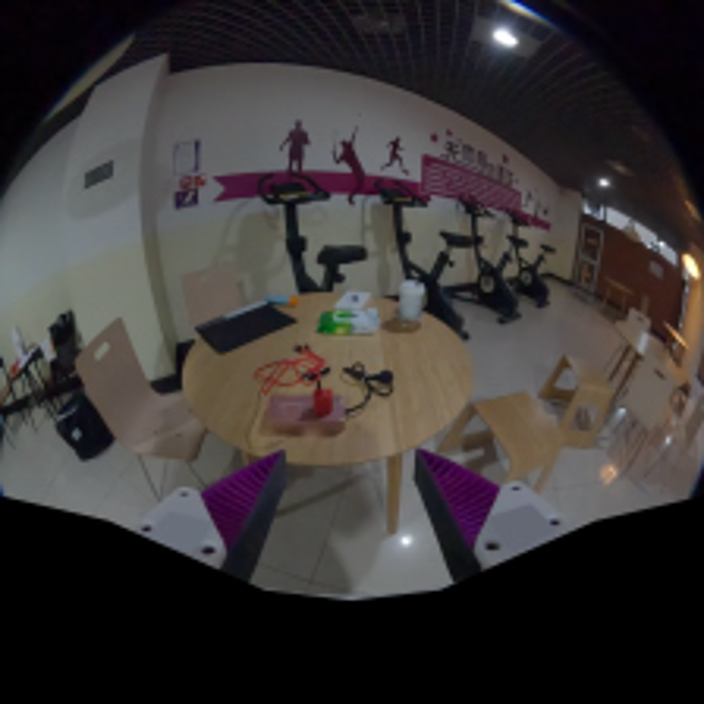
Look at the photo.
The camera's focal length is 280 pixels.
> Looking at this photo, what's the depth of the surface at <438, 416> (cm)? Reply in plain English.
Roughly 59.3 centimetres from the viewpoint.
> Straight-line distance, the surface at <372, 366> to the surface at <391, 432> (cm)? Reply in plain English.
~24.5 centimetres
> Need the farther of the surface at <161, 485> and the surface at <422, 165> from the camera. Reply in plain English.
The surface at <422, 165> is more distant.
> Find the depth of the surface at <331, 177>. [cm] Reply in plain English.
Roughly 214.3 centimetres.
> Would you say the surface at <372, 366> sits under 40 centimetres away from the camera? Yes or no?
No.
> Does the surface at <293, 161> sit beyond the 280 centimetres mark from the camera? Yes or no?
No.
